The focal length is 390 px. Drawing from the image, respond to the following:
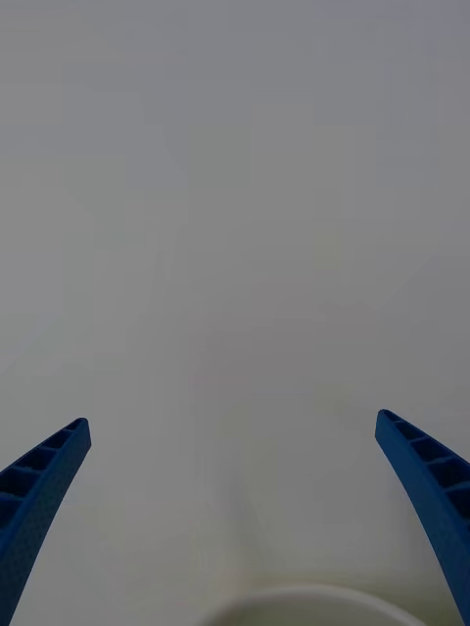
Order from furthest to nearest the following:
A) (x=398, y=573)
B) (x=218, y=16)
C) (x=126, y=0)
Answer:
(x=126, y=0)
(x=218, y=16)
(x=398, y=573)

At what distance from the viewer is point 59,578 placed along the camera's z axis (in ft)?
0.999

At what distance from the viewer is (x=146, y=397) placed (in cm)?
25.1

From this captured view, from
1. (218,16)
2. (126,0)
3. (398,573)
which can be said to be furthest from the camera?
(126,0)

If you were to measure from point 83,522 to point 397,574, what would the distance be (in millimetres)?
217

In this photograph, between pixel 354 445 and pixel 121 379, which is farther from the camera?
pixel 121 379

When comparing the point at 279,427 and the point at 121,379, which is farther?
the point at 121,379

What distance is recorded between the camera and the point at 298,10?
0.230m

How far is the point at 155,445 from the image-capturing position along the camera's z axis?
250 millimetres

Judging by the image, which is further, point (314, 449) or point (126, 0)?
point (126, 0)

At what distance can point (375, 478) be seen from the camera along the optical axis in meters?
0.209

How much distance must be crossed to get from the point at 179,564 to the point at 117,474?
0.246ft

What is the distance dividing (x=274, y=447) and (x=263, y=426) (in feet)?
0.044

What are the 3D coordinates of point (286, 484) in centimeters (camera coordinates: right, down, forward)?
(3.1, 10.0, 22.4)

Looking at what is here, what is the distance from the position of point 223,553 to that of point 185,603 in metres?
0.055

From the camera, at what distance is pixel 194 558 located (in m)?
0.257

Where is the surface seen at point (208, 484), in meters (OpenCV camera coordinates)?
(-0.016, 0.107, 0.239)

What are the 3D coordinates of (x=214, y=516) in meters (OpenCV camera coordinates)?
(-0.012, 0.129, 0.242)

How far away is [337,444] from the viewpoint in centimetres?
21.2

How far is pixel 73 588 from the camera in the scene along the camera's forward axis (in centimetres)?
29.9

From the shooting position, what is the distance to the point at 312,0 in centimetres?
22.7

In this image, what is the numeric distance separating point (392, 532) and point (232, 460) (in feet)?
0.316

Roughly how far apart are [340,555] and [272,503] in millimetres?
46
